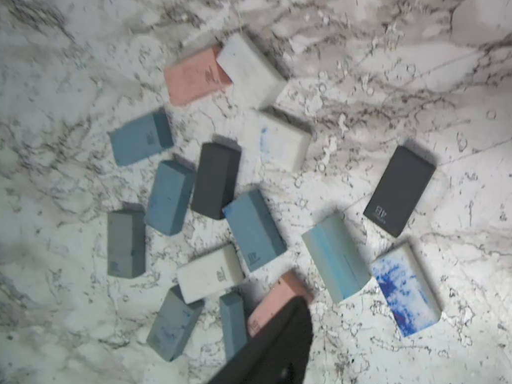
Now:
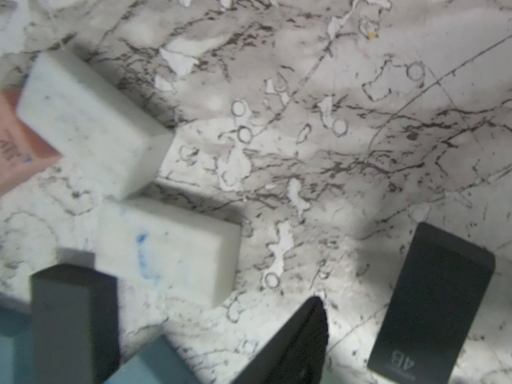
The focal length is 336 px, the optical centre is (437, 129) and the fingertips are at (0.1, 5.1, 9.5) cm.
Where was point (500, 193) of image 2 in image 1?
[444, 136]
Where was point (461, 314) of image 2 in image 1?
[415, 189]
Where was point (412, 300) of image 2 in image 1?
[390, 180]
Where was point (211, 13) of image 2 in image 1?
[317, 25]
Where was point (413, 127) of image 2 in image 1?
[405, 96]
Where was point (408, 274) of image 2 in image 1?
[390, 165]
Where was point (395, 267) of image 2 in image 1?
[385, 165]
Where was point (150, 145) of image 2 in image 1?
[277, 85]
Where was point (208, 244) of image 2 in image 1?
[296, 137]
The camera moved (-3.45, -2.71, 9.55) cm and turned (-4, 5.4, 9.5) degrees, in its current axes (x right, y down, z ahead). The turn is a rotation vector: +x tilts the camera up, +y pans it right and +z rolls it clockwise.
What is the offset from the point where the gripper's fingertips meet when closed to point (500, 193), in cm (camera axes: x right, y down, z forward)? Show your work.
Match in image 1: (444, 136)
Lens distortion: small
Corrected for the turn = (444, 136) rotated by (4, -5.4, -9.5) degrees = (412, 114)
Shift in x = 412 − 500 = -88 px
Pixels from centre = 412 − 437 = -25 px
Depth = (focal length × move right − pixels from centre × move ahead) / shift = (336 × (-3.45) − (-25) × 9.55) / (-88) = (-1159.2 − (-238.75)) / (-88) = -920.45 / (-88) = 10.5 cm
Right of the camera = (x − centre x) × depth / focal length = (500 − 437) × 10.5 / 336 = 2.0 cm
Down from the camera = (y − centre y) × depth / focal length = (193 − 129) × 10.5 / 336 = 2.0 cm
Offset = (right, down, depth) − fingertips = (2.0, 2.0, 10.5) − (0.1, 5.1, 9.5) = (1.9, -3.1, 1.0) cm
Is that point where the fingertips would close? no
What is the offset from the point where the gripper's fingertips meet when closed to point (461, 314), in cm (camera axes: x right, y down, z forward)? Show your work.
Match in image 1: (415, 189)
Lens distortion: small
Corrected for the turn = (415, 189) rotated by (4, -5.4, -9.5) degrees = (392, 171)
Shift in y = 171 − 314 = -143 px
Pixels from centre = 171 − 129 = 42 px
Depth = (focal length × move down − pixels from centre × move ahead) / shift = (336 × (-2.71) − 42 × 9.55) / (-143) = (-910.56 − 401.1) / (-143) = -1311.66 / (-143) = 9.2 cm
Right of the camera ≈ 0.6 cm
Down from the camera ≈ 4.7 cm
Offset = (right, down, depth) − fingertips = (0.6, 4.7, 9.2) − (0.1, 5.1, 9.5) = (0.5, -0.4, -0.3) cm
Is that point where the fingertips would close? yes
